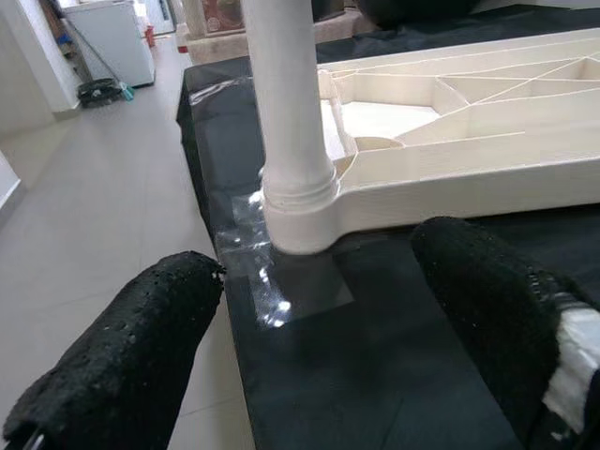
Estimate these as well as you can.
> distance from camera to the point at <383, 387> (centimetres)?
Roughly 17.3 cm from the viewpoint.
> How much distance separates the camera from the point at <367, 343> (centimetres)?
Estimated at 19.4 cm.
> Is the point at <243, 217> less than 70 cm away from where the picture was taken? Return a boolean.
True
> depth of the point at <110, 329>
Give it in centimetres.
6.5 cm or so.
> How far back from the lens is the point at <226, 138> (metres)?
Looks like 0.445 m.
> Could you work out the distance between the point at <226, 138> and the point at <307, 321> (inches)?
About 11.5 in apart.
